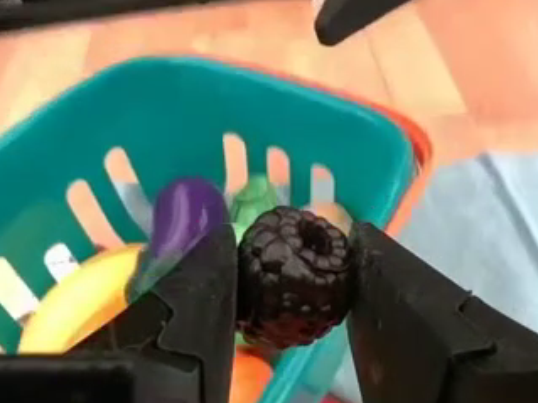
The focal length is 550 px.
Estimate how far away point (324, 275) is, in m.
0.091
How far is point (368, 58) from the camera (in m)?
0.413
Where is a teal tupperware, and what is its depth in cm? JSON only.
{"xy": [159, 107], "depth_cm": 28.3}
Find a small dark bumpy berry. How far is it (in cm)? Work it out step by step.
Pixel: (297, 260)
Endpoints: (294, 345), (298, 210)
Size in pixels = √((298 − 294)² + (345 − 210)²) = 135 px
Physical size ≈ 2.3 cm
Distance = focal length × physical size / size in pixels = 550 × 2.3 / 135 = 9.4 cm
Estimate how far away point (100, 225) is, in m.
0.286
